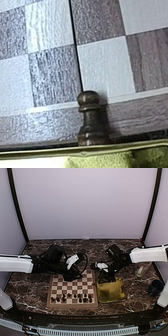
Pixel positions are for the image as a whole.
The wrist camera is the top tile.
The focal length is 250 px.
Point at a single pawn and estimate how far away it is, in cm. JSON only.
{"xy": [90, 117], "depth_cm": 12.1}
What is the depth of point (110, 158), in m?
0.14
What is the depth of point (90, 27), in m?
0.14
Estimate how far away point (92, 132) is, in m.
0.12
